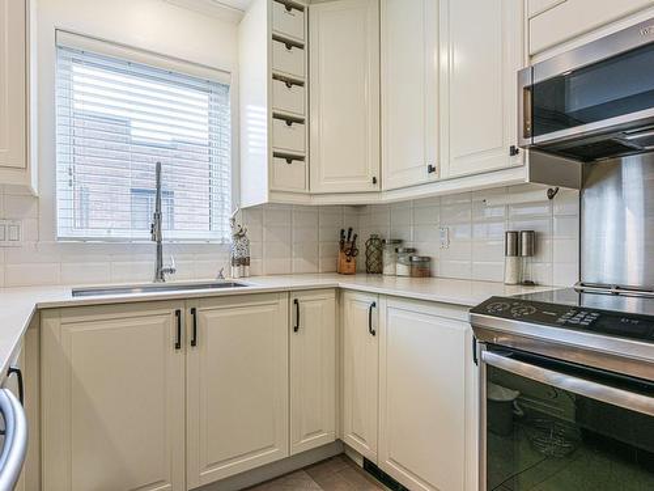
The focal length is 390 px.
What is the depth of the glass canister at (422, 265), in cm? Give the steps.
Opposite edges: (420, 255), (420, 277)
Physical size: about 12.5 cm
Size in the image = 277 - 255 = 22 px
Distance from the camera = focal length * physical size / size in the image = 390 * 12.5 / 22 = 221.6 cm
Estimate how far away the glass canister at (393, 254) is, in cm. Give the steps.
Opposite edges: (395, 238), (386, 275)
Physical size: about 23.3 cm
Size in the image = sqrt((395 - 386)^2 + (275 - 238)^2) = 38 px
Distance from the camera = focal length * physical size / size in the image = 390 * 23.3 / 38 = 239.1 cm
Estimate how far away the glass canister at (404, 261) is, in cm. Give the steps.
Opposite edges: (407, 247), (404, 276)
Physical size: about 17.3 cm
Size in the image = sqrt((407 - 404)^2 + (276 - 247)^2) = 29 px
Distance from the camera = focal length * physical size / size in the image = 390 * 17.3 / 29 = 232.7 cm
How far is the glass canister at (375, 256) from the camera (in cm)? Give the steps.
Opposite edges: (375, 234), (372, 274)
Physical size: about 26.4 cm
Size in the image = sqrt((375 - 372)^2 + (274 - 234)^2) = 40 px
Distance from the camera = focal length * physical size / size in the image = 390 * 26.4 / 40 = 257.4 cm
